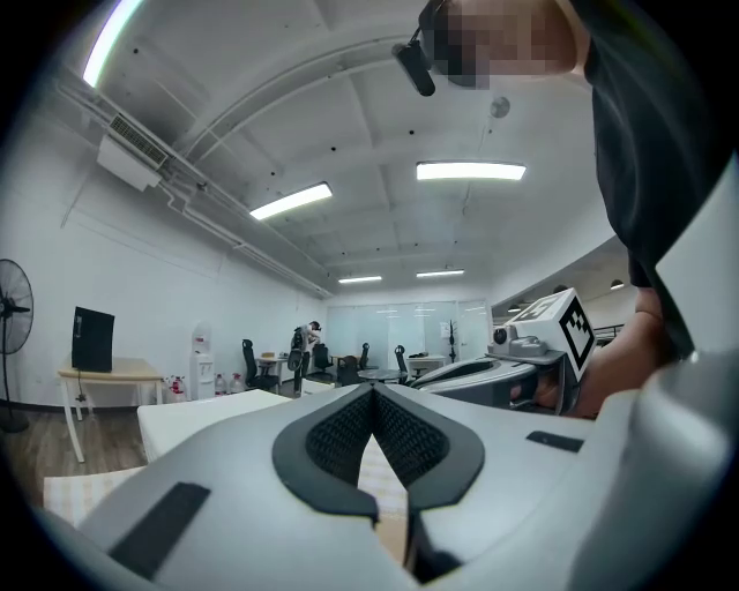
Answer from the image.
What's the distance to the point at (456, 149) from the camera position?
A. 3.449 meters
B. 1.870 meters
B
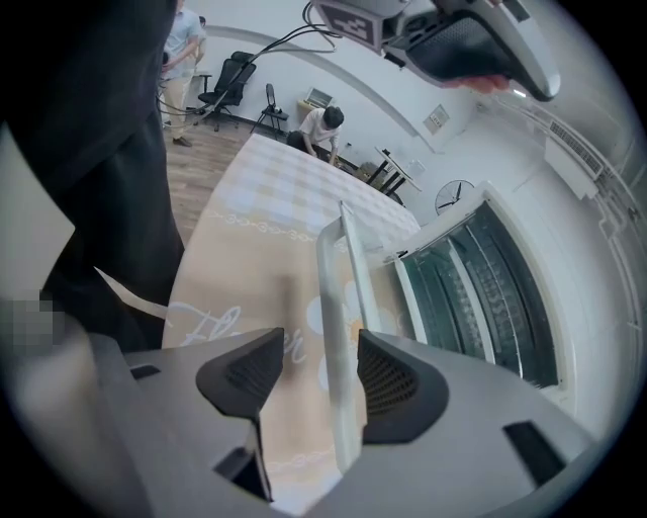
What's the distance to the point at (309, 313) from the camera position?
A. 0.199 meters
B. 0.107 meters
A
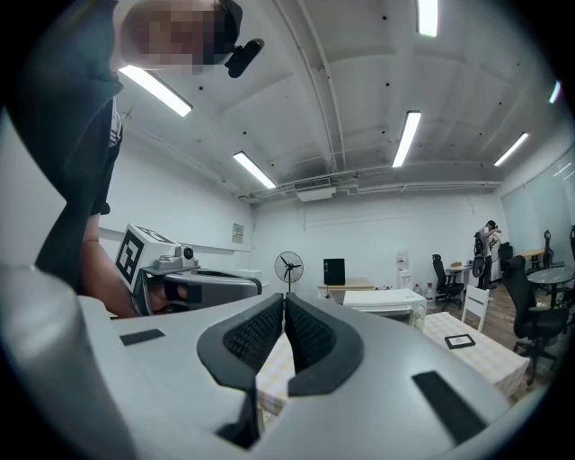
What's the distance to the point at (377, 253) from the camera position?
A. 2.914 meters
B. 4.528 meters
A
